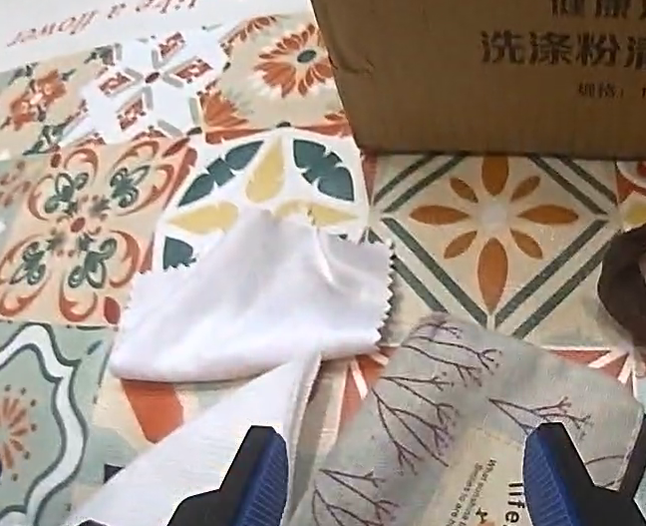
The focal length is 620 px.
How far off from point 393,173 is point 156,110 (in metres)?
0.14

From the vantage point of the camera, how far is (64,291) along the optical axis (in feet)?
0.82

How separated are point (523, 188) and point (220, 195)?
0.400ft

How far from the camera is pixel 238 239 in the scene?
21.9 cm

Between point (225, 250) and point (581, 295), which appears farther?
point (225, 250)

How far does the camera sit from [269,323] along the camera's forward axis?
0.659ft

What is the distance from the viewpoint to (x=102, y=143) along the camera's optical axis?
0.30m

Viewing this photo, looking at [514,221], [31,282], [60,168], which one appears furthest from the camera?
[60,168]

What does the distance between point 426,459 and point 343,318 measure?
0.196ft

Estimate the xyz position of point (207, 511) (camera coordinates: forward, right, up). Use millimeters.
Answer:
(96, -20, -41)

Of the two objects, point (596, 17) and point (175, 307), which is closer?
point (596, 17)

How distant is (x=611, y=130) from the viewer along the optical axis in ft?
0.64

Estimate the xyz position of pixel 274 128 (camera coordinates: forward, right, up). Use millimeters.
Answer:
(268, -22, 59)

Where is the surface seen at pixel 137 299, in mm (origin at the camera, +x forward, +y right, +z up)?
(234, -73, -14)

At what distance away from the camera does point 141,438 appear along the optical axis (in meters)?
0.20

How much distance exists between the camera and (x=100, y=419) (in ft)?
0.69

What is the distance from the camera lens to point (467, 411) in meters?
0.15

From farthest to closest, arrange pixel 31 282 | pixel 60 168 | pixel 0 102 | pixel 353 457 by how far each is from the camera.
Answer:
1. pixel 0 102
2. pixel 60 168
3. pixel 31 282
4. pixel 353 457

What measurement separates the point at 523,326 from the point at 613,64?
0.09 meters

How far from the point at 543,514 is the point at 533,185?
0.14 metres

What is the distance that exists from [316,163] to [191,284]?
0.07 metres

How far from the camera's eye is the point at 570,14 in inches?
6.27

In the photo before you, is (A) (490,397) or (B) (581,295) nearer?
(A) (490,397)
